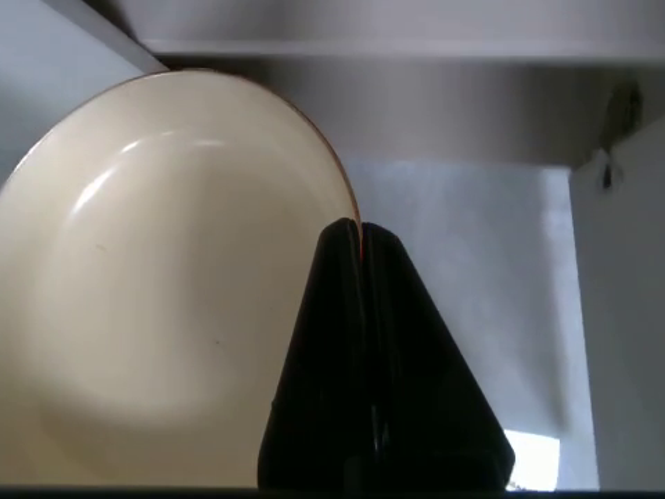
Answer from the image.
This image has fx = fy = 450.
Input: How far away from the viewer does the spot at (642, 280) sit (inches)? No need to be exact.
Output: about 16 in
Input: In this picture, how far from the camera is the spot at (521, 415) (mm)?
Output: about 668 mm
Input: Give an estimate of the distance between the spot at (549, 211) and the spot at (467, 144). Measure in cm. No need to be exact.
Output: about 19 cm
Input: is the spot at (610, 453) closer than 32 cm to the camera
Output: no
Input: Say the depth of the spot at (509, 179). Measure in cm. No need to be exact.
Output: about 68 cm
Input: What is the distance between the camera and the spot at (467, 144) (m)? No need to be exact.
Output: about 0.58 m
